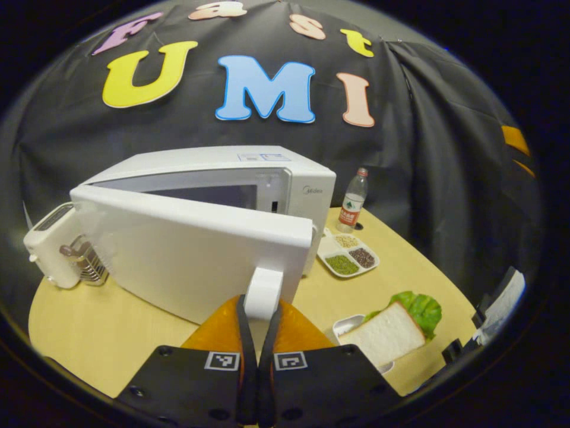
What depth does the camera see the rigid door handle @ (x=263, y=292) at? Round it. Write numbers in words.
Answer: Five inches.
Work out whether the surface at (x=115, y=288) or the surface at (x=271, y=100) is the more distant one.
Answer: The surface at (x=271, y=100).
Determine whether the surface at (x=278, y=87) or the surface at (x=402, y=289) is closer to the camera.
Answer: The surface at (x=402, y=289).
